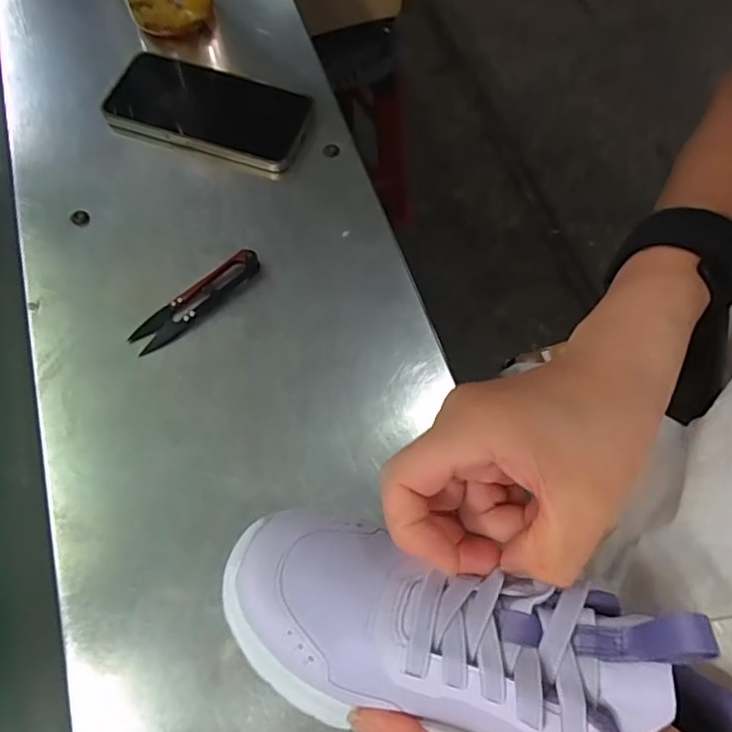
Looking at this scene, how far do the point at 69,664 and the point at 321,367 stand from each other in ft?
0.727

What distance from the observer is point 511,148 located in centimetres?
129.1

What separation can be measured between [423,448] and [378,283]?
0.218m

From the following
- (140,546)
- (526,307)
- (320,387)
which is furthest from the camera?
(526,307)

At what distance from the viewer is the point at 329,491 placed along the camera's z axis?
1.120ft

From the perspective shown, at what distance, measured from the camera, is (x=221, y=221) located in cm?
41.3

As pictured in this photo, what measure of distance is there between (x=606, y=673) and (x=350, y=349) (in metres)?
0.248

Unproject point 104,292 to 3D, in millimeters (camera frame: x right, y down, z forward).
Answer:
(-184, -52, 388)

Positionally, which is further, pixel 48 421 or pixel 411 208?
pixel 411 208

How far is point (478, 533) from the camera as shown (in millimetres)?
230

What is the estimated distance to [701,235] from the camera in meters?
0.237

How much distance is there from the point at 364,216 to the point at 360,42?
1.595 ft

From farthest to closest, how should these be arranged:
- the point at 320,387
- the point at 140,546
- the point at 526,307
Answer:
the point at 526,307 > the point at 320,387 > the point at 140,546

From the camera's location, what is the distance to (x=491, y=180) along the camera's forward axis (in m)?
1.281

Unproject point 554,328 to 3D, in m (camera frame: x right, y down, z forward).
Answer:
(0.395, -0.078, 1.153)

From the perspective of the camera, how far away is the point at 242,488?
0.339 m

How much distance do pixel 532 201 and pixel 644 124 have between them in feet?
1.182

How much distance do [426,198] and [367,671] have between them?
1168 mm

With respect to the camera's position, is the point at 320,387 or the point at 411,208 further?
the point at 411,208

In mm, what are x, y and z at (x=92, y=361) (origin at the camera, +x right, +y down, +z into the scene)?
(-182, -3, 367)

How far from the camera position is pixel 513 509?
228 millimetres

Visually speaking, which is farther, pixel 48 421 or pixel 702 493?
pixel 48 421

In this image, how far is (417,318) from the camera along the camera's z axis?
39.5 centimetres
